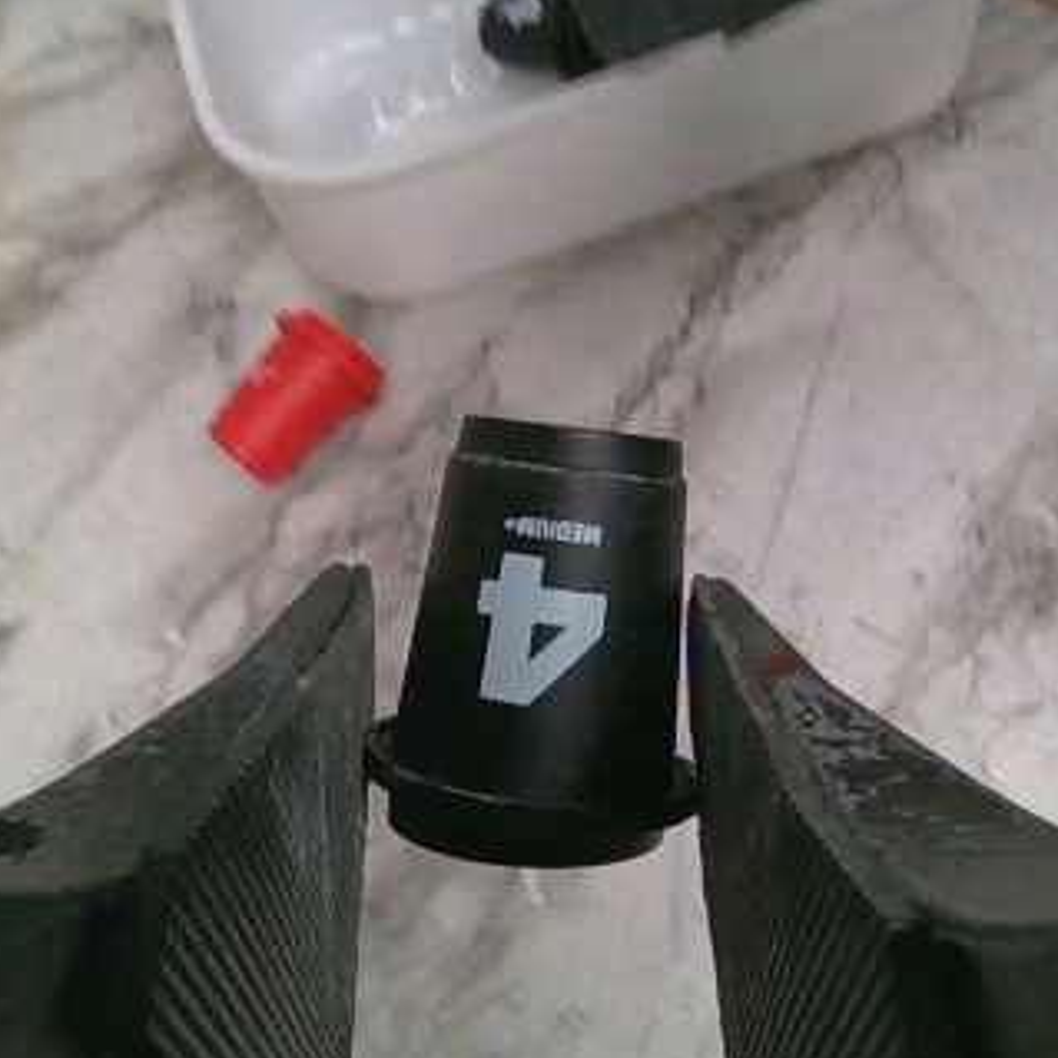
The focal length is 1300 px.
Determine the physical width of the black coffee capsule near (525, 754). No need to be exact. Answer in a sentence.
The estimated width of the black coffee capsule near (525, 754) is 0.03 metres.

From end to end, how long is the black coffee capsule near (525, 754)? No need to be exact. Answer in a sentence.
Measured along its longest side, the black coffee capsule near (525, 754) is about 0.04 metres.

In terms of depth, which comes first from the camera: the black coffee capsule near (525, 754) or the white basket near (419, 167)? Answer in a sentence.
When the black coffee capsule near (525, 754) and the white basket near (419, 167) are compared by distance to the camera, the closer is the black coffee capsule.

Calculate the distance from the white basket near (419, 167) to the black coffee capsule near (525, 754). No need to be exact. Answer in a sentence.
In the real scene, the white basket near (419, 167) and the black coffee capsule near (525, 754) are separated by 0.24 metres, point to point.

